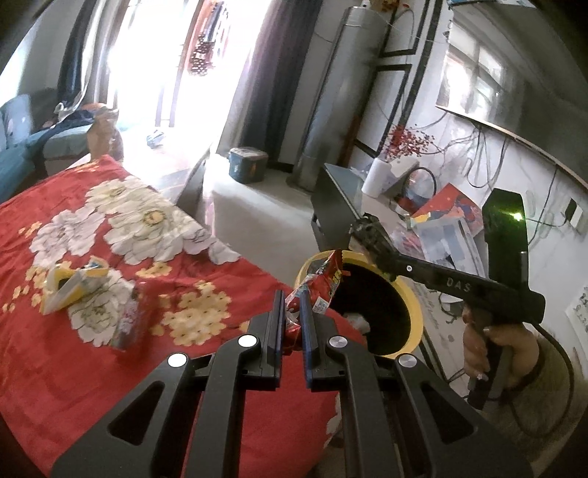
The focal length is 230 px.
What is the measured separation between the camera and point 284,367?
0.204 metres

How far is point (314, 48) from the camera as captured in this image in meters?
1.434

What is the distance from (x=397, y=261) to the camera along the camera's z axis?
0.201 metres

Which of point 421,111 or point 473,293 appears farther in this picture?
point 421,111

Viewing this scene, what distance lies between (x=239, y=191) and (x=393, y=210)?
1.165m

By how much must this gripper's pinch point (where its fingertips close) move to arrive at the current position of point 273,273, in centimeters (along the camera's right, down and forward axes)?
(-9.6, 12.3, 98.7)

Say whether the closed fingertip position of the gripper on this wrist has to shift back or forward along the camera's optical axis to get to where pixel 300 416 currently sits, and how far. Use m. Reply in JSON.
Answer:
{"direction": "forward", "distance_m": 0.033}

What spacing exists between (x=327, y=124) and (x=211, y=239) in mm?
1664

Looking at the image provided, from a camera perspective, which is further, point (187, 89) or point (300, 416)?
point (187, 89)

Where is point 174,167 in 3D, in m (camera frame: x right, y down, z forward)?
(-0.503, -0.315, 0.836)

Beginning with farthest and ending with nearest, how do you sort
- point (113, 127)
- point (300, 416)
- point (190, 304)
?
point (113, 127)
point (190, 304)
point (300, 416)

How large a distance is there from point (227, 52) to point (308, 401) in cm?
306.4

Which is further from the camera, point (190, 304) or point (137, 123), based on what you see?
point (137, 123)

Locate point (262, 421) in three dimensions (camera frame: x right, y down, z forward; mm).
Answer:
(-26, 160, 153)

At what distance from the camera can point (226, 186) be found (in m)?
1.730

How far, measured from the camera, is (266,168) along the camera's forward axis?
6.959 ft

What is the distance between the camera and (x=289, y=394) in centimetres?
18.1

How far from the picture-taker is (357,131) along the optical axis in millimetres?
1780

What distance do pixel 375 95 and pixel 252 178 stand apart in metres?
1.286

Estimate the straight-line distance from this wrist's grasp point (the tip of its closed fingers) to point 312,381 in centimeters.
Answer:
6.7

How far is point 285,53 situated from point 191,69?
4.675 ft

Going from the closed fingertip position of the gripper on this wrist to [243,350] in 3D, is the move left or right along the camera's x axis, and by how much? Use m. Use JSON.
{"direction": "left", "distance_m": 0.017}

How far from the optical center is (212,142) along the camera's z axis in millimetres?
1274

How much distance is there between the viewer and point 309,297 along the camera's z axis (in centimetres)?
11.6

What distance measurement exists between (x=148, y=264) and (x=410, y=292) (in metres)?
0.496

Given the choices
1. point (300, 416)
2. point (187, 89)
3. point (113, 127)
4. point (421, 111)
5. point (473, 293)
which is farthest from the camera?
point (187, 89)

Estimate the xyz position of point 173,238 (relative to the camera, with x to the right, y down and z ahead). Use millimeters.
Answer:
(-175, -5, 300)
